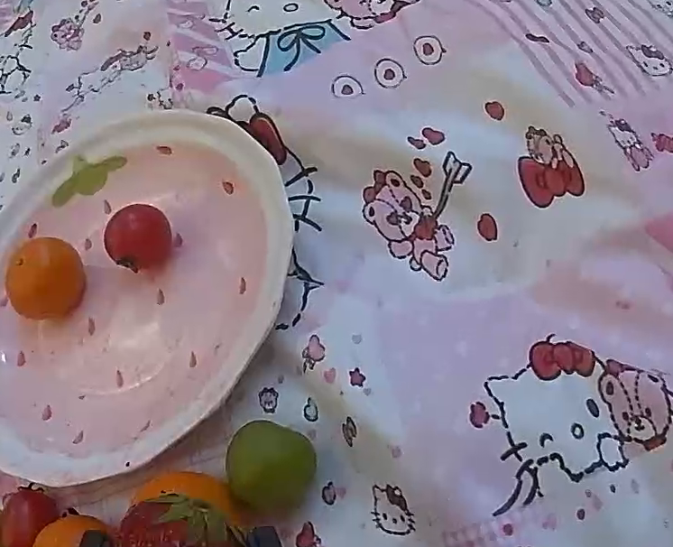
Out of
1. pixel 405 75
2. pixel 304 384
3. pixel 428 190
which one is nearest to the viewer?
pixel 304 384

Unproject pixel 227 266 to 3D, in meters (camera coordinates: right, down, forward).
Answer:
(-0.049, -0.003, 0.250)

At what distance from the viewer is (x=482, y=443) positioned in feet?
0.526

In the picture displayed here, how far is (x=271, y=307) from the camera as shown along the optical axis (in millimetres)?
206

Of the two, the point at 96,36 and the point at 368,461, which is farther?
the point at 96,36

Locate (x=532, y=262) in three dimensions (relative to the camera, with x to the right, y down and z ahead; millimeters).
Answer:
(74, -7, 202)

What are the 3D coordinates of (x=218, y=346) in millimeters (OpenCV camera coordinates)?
(-49, 30, 228)

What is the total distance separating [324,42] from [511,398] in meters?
0.196

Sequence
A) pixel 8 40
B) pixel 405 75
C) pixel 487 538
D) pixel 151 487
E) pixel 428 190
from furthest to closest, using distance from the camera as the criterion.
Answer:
1. pixel 8 40
2. pixel 405 75
3. pixel 428 190
4. pixel 151 487
5. pixel 487 538

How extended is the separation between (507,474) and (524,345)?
0.047 m

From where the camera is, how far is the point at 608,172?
0.195 m

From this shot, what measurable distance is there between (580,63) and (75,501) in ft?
0.958

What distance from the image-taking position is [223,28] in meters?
0.313

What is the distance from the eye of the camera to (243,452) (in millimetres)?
176

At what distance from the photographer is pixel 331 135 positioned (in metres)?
0.242

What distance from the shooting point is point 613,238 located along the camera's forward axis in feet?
0.617

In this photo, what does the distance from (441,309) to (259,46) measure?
0.595 feet

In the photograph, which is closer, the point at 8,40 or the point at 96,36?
the point at 96,36

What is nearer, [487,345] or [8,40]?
[487,345]

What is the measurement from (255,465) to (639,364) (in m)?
0.133

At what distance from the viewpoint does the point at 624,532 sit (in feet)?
0.453

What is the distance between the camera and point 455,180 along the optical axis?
0.715ft
